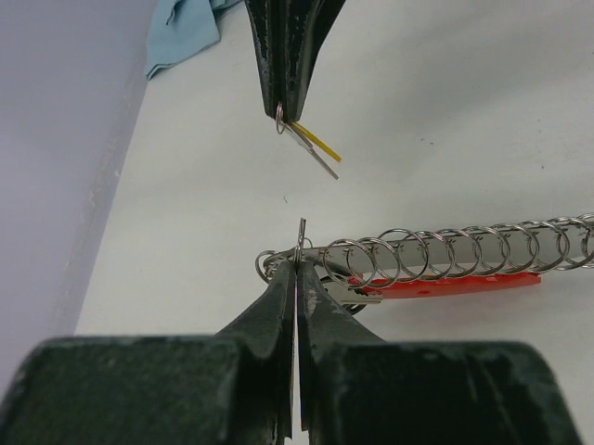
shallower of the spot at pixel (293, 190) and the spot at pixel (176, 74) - the spot at pixel (293, 190)
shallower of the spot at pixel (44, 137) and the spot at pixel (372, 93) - the spot at pixel (372, 93)
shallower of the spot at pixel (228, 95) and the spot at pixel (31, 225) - the spot at pixel (228, 95)
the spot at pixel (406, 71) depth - 29 centimeters
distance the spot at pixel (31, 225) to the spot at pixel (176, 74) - 31 centimeters
